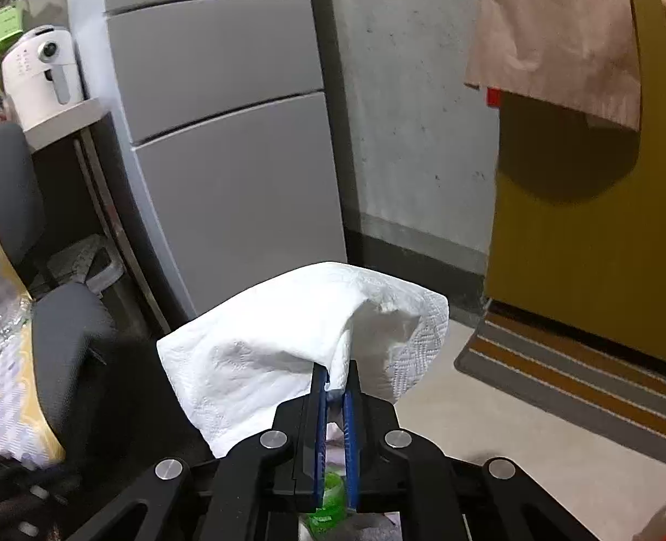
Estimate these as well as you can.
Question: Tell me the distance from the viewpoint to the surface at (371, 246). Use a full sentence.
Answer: The surface at (371, 246) is at a depth of 1082 mm.

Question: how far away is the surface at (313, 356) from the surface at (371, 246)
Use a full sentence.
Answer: The distance separating the surface at (371, 246) and the surface at (313, 356) is roughly 982 mm.

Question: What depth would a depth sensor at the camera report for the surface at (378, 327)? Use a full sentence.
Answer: The surface at (378, 327) sits 135 mm from the camera.

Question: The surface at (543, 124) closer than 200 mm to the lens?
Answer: no

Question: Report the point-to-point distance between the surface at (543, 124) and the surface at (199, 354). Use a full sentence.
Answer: From the surface at (543, 124) to the surface at (199, 354) it is 675 mm.

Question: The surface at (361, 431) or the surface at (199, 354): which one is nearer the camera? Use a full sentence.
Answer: Of the surface at (361, 431) and the surface at (199, 354), the lower depth value goes to the surface at (361, 431).

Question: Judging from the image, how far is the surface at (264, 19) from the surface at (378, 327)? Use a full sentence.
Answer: Taking depth into account, the surface at (264, 19) and the surface at (378, 327) are 747 mm apart.

